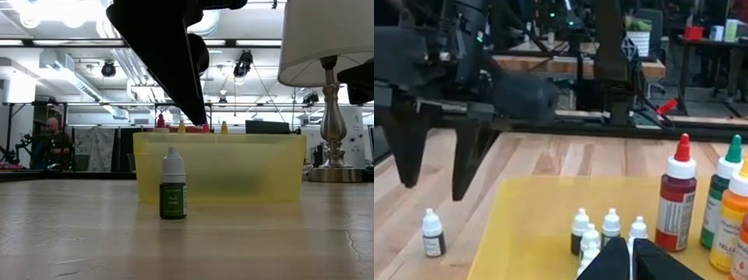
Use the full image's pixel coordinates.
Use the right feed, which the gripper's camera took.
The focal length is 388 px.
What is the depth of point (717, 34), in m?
3.975
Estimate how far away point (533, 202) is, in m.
0.400
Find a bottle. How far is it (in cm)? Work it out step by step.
Position in the image: (432, 235)
Endpoints: (429, 208), (435, 256)
Size in the image = sqrt((435 - 429)^2 + (256 - 208)^2) = 48 px
Physical size ≈ 4.8 cm
Distance from the camera = focal length * physical size / size in the image = 388 * 4.8 / 48 = 38.8 cm
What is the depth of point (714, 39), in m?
3.974
